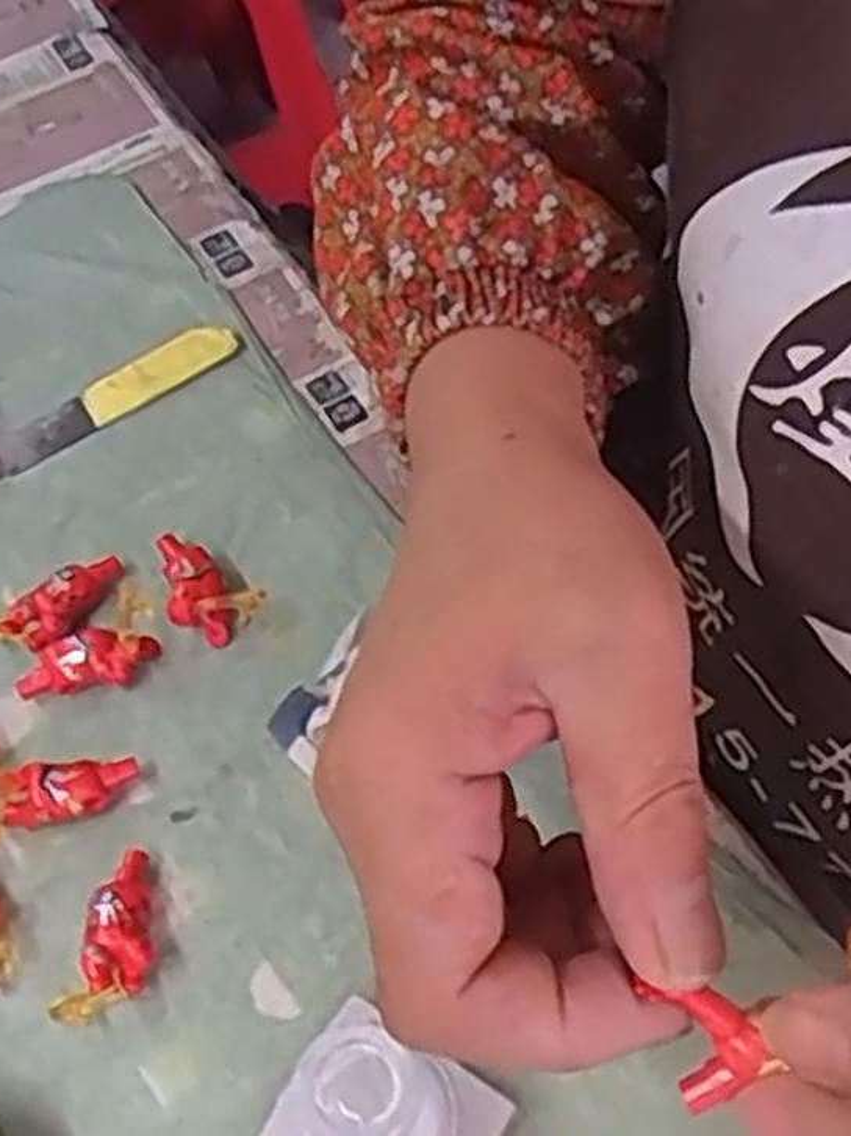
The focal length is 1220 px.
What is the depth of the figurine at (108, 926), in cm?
33.2
